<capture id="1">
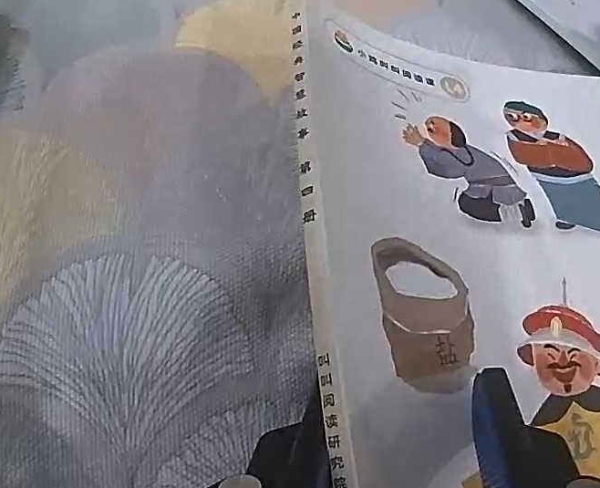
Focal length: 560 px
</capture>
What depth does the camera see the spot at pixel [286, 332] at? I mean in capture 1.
roughly 127 mm
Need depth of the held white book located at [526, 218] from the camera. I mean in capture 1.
roughly 157 mm
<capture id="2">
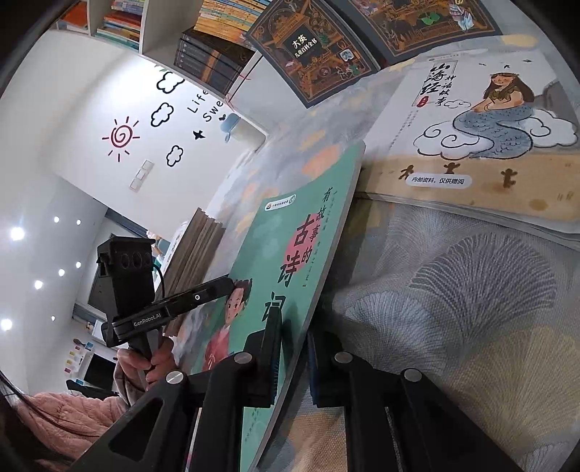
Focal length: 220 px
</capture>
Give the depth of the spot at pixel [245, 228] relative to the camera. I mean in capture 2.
roughly 292 mm
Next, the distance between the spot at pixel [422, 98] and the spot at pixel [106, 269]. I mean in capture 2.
roughly 345 mm
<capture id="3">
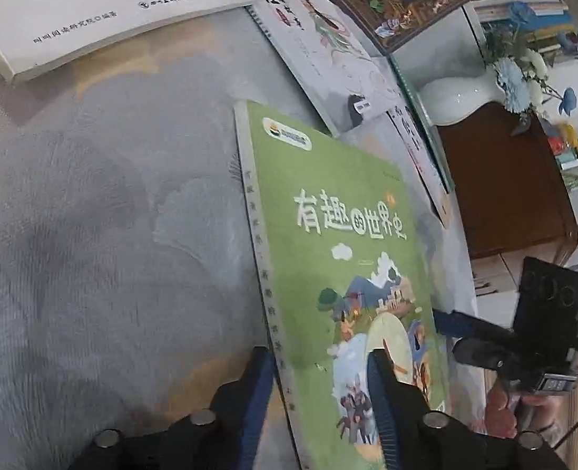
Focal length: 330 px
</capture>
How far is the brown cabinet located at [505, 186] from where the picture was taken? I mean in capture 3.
roughly 559 mm
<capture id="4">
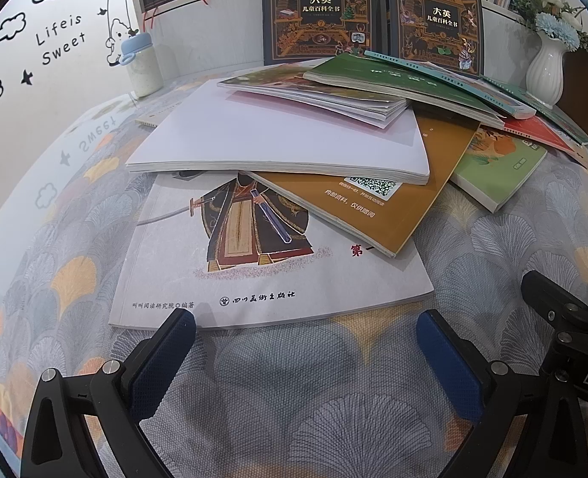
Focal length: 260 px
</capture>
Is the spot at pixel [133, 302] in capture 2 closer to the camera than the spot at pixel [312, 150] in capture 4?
no
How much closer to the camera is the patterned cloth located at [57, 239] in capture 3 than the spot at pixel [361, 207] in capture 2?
64 mm
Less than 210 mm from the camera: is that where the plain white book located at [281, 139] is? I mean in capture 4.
yes
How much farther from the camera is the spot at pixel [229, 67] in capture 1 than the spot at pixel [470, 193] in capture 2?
87 mm
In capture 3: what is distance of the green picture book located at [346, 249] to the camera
roughly 164 mm
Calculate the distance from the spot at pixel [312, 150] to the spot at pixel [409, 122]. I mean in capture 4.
roughly 72 mm
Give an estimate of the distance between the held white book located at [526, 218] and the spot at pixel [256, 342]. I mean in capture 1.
roughly 89 mm
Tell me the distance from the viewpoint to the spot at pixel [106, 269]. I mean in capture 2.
roughly 178 mm
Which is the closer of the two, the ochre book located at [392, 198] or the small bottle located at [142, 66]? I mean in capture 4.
the ochre book
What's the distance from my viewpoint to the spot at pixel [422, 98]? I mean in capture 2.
roughly 128 mm
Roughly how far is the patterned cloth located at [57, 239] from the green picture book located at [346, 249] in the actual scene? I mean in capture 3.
roughly 131 mm
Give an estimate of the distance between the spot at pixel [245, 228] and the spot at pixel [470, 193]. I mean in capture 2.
roughly 261 mm
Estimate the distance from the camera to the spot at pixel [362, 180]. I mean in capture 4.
roughly 136 mm
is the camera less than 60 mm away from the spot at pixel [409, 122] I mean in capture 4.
no
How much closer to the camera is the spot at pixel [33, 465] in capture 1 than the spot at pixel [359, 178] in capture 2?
47 mm
